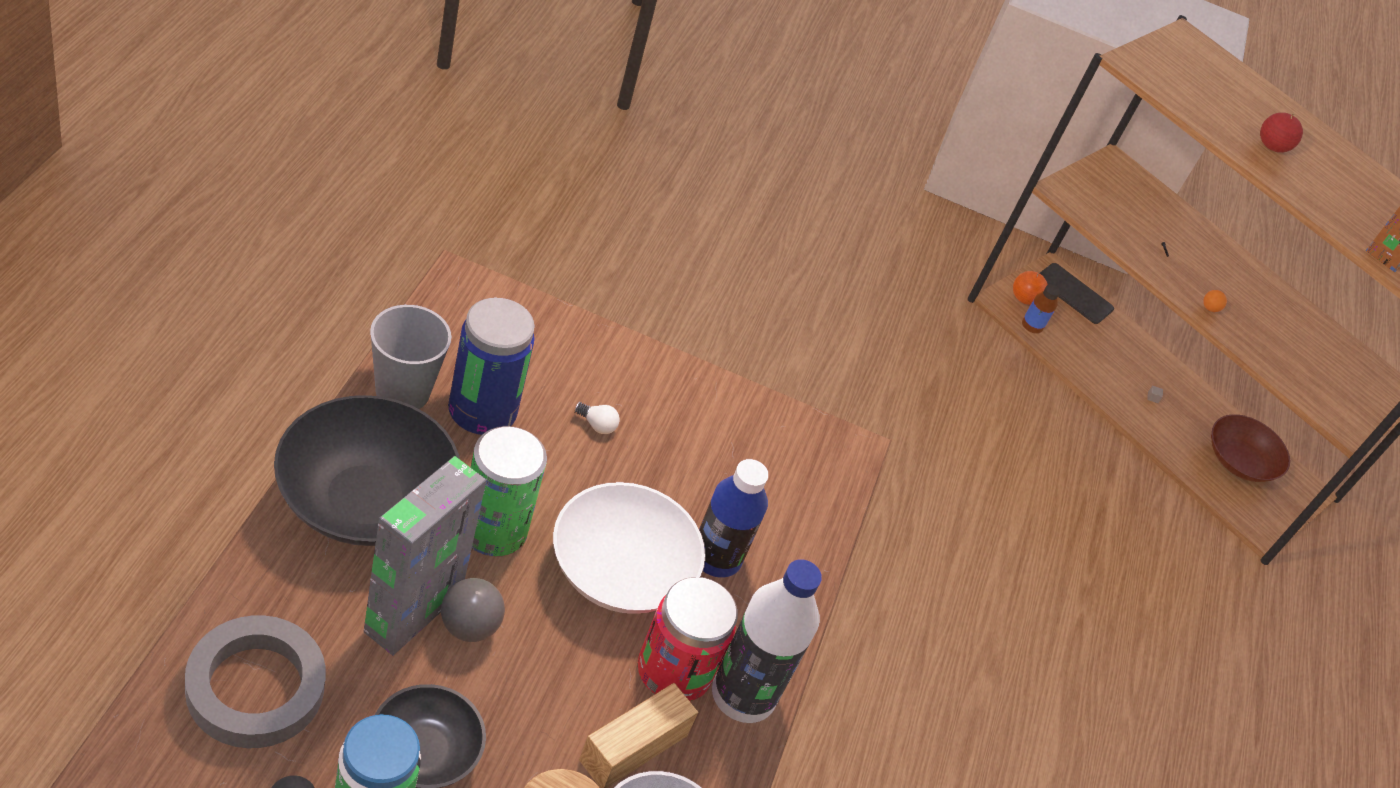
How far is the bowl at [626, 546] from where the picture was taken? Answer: Around 4.9 feet.
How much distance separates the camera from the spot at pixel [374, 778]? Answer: Around 3.8 feet.
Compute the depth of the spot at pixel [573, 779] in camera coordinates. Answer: Around 4.0 feet.
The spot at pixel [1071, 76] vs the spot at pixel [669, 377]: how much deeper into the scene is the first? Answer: Around 4.4 feet.
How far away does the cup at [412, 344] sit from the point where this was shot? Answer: Around 5.1 feet.
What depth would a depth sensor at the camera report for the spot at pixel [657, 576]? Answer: Around 4.9 feet.
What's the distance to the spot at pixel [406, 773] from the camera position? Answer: Around 3.8 feet.
